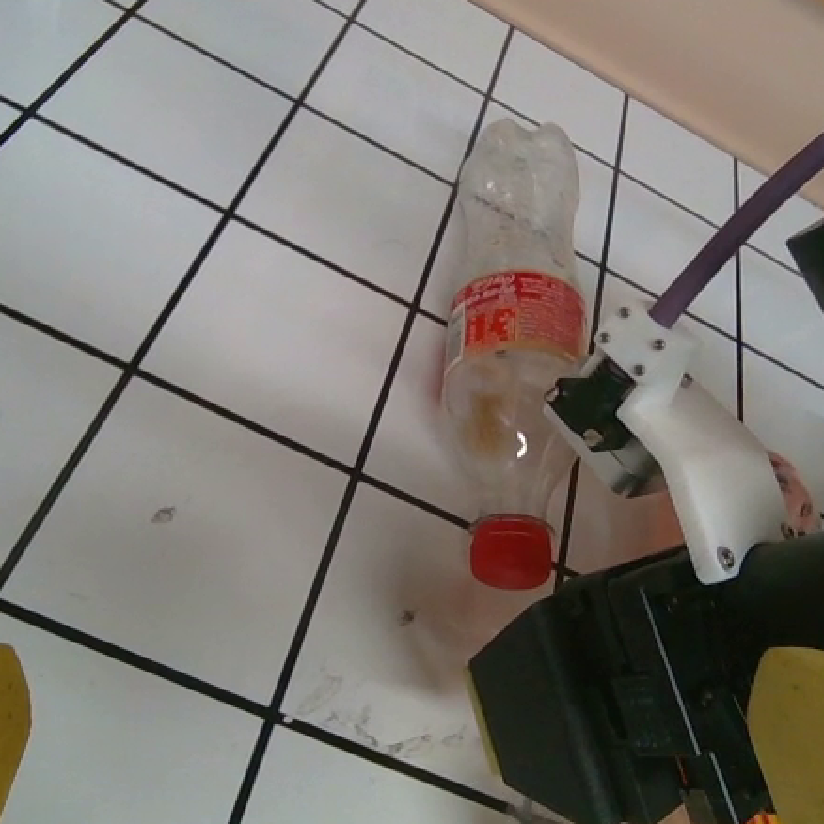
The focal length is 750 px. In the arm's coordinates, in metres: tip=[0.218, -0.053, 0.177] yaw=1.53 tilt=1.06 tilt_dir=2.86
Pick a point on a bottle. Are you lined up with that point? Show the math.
Bottle: at (518, 318)
Where the gripper would land if lowered vertically: (168, 790)
Gap right in the image ≈ 0.104 m
Gap up in the image ≈ 0.172 m
Image right, in the arm's axes = (cos(yaw), sin(yaw)) = (cos(1.53), sin(1.53)) = (0.041, 0.999)
Image up, in the arm's axes = (-sin(yaw), cos(yaw)) = (-0.999, 0.041)
Move = gap right * image right + gap up * image up = 0.104 * (0.041, 0.999) + 0.172 * (-0.999, 0.041) = (-0.168, 0.111) m
Goal = tip + move = (0.218, -0.053) + (-0.168, 0.111) = (0.050, 0.058) m
Length of the move = sqrt((-0.168)^2 + 0.111^2) = 0.201 m
Lined up (within 0.02 m)? 0.201 >= 0.02, so no
